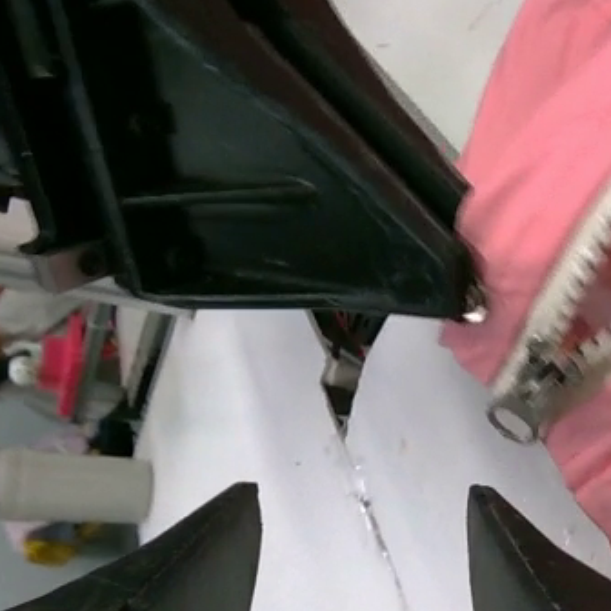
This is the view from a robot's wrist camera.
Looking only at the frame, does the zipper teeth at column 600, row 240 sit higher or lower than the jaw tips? higher
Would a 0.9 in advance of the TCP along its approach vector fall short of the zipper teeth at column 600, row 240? no
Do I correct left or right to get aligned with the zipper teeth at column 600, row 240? right
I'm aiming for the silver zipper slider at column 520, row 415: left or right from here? right
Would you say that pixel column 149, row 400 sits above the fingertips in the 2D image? yes
